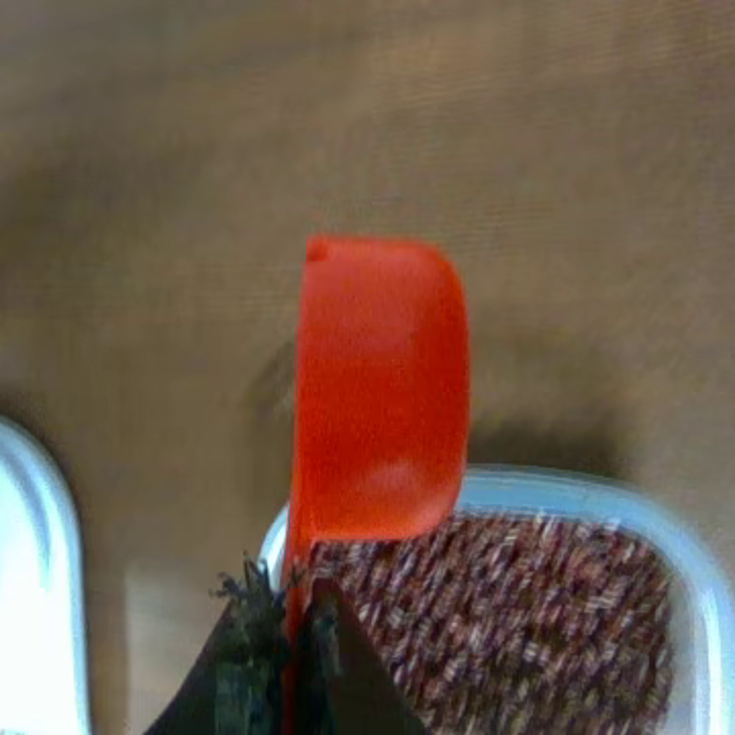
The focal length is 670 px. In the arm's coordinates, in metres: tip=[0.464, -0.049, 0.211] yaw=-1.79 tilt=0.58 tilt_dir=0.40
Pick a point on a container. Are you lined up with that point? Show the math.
Container: at (499, 491)
Spot straight below the gripper: (474, 457)
Error right in the picture: about 0.016 m
Error up in the picture: about -0.005 m
Picture right, in the arm's axes = (cos(yaw), sin(yaw)) = (cos(-1.79), sin(-1.79)) = (-0.217, -0.976)
Picture up, in the arm's axes = (-sin(yaw), cos(yaw)) = (0.976, -0.217)
Move = error right * picture right + error up * picture up = 0.016 * (-0.217, -0.976) + (-0.005) * (0.976, -0.217) = (-0.008, -0.015) m
New position = tip + move = (0.464, -0.049) + (-0.008, -0.015) = (0.456, -0.064) m
Length of the move = sqrt((-0.008)^2 + (-0.015)^2) = 0.017 m
Lined up (within 0.02 m)? 0.017 < 0.02, so yes
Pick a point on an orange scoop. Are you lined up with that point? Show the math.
Orange scoop: at (380, 327)
Spot straight below the gripper: (474, 457)
Error right in the picture: about 0.010 m (measured in the arm's xy plane; from this camera angle, the point appears left of the landing spot)
Error up in the picture: about 0.040 m
Picture right, in the arm's axes = (cos(yaw), sin(yaw)) = (cos(-1.79), sin(-1.79)) = (-0.217, -0.976)
Picture up, in the arm's axes = (-sin(yaw), cos(yaw)) = (0.976, -0.217)
Move = error right * picture right + error up * picture up = 0.010 * (-0.217, -0.976) + 0.040 * (0.976, -0.217) = (0.037, -0.018) m
New position = tip + move = (0.464, -0.049) + (0.037, -0.018) = (0.501, -0.067) m
Length of the move = sqrt(0.037^2 + (-0.018)^2) = 0.041 m
Lined up (within 0.02 m)? 0.041 >= 0.02, so no
